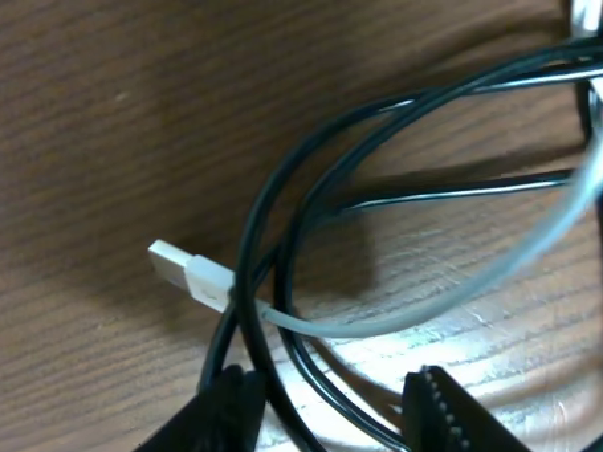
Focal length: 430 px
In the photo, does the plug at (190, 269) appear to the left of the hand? Yep.
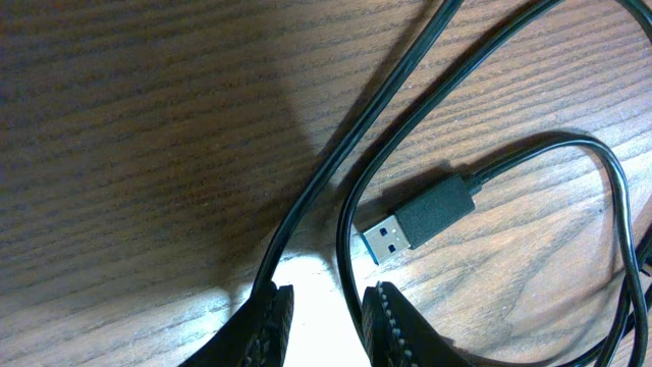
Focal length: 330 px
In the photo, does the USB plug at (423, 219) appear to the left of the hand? Nope.
